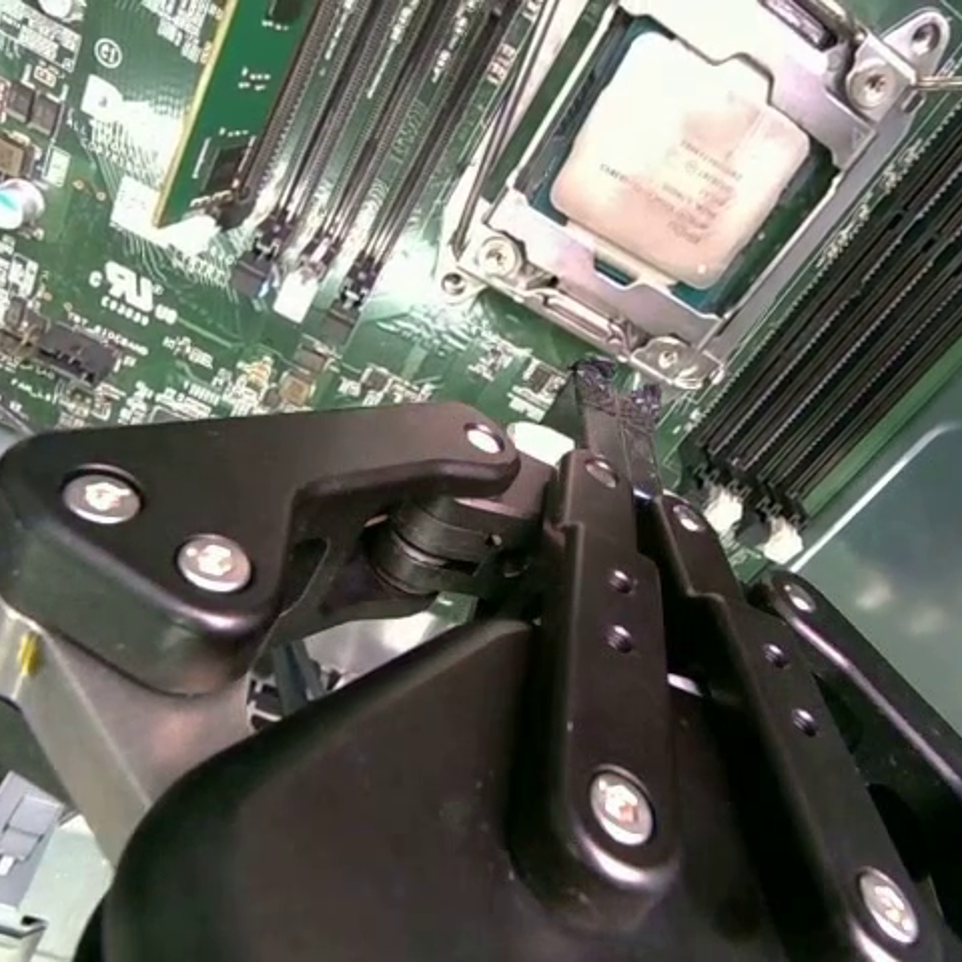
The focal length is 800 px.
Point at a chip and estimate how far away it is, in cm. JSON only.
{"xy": [684, 159], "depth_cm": 16.2}
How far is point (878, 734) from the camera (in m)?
0.10
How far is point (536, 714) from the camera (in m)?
0.07
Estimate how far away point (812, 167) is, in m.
0.17
